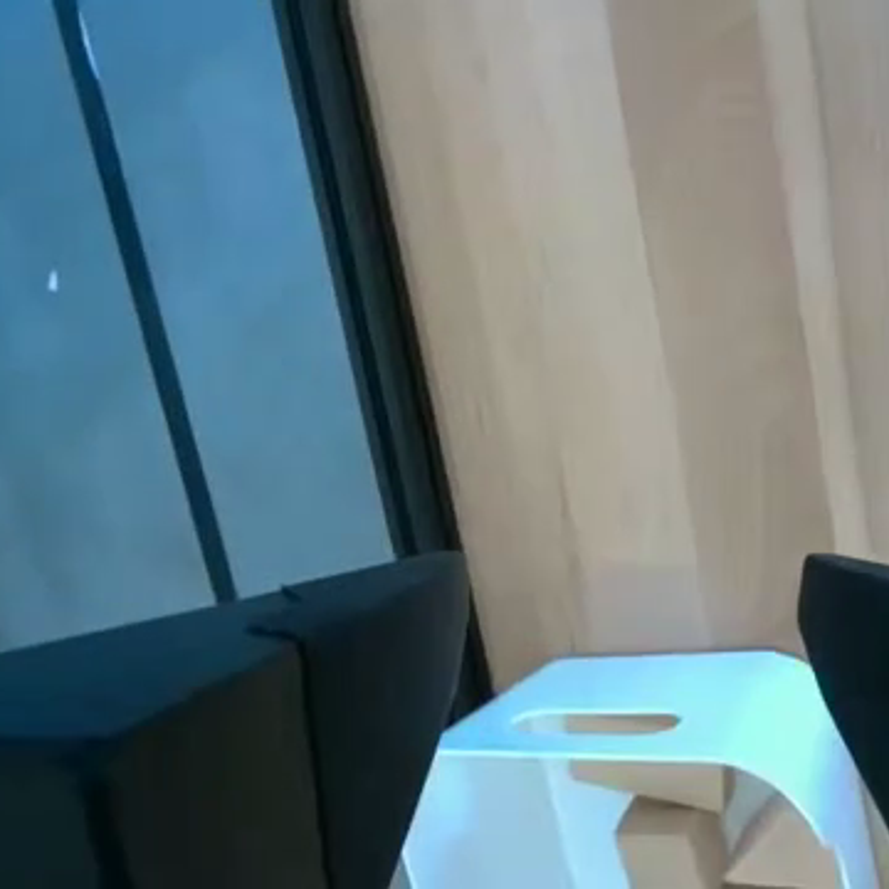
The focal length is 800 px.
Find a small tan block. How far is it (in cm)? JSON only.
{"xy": [670, 835], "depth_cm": 27.2}
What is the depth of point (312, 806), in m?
0.063
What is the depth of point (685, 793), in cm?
27.7
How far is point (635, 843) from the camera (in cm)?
27.7
